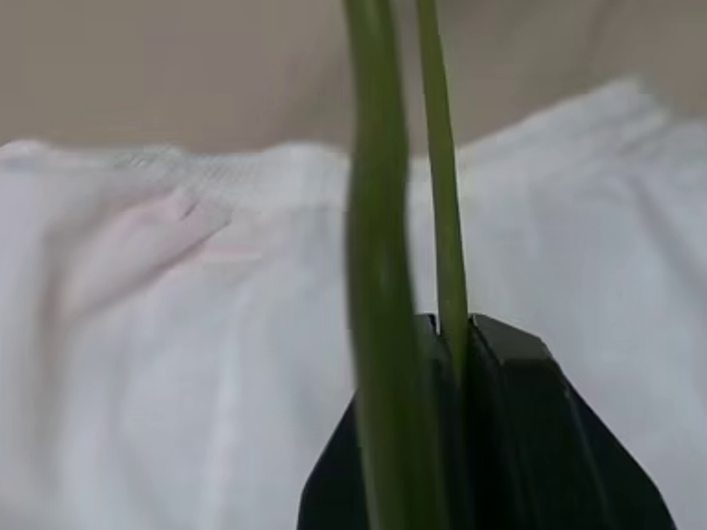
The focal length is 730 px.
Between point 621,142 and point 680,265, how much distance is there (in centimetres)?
4.8

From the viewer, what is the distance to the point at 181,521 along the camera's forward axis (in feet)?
0.656

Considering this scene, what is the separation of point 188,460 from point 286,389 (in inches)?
1.36

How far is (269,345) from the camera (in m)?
0.220

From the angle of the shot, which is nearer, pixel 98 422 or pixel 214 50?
pixel 98 422

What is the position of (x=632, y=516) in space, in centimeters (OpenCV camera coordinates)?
(2.5, 2.2, 6.2)

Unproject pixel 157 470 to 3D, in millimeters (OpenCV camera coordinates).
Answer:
(-56, 59, 206)

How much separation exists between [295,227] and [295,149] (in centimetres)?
3.3

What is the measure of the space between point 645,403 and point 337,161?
0.420 feet

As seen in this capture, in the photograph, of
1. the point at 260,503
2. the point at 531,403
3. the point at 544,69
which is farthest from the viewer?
the point at 544,69

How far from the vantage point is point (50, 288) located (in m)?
0.213

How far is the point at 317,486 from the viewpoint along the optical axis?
0.070 metres

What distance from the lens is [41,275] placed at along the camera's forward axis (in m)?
0.211

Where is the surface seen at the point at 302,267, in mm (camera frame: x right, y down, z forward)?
(-16, 1, 231)

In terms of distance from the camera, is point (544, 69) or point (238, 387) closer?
point (238, 387)

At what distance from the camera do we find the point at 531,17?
0.331 m

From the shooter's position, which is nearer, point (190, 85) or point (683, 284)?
point (683, 284)

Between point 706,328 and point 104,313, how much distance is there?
185 mm

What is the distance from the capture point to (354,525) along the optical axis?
0.065 m

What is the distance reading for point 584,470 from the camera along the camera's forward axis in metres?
0.064

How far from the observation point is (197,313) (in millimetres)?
228

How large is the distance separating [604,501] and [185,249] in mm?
193

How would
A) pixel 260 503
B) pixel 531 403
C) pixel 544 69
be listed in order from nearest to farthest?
pixel 531 403 → pixel 260 503 → pixel 544 69
